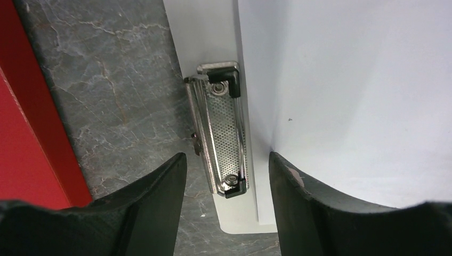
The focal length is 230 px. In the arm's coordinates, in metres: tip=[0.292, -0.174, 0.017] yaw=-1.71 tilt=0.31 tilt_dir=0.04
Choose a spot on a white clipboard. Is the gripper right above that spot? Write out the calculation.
White clipboard: pixel (199, 32)
Spot straight below the gripper: (226, 155)
Offset right in the picture ≈ -0.014 m
Offset up in the picture ≈ 0.076 m
Picture right, in the arm's axes = (cos(yaw), sin(yaw)) = (cos(-1.71), sin(-1.71)) = (-0.139, -0.990)
Picture up, in the arm's axes = (-sin(yaw), cos(yaw)) = (0.990, -0.139)
Move = offset right × picture right + offset up × picture up = -0.014 × (-0.139, -0.990) + 0.076 × (0.990, -0.139) = (0.077, 0.003) m
Target = tip + move = (0.292, -0.174) + (0.077, 0.003) = (0.369, -0.171) m
Length of the move = √(0.077² + 0.003²) = 0.077 m
Lined up (within 0.02 m)? 0.077 ≥ 0.02, so no
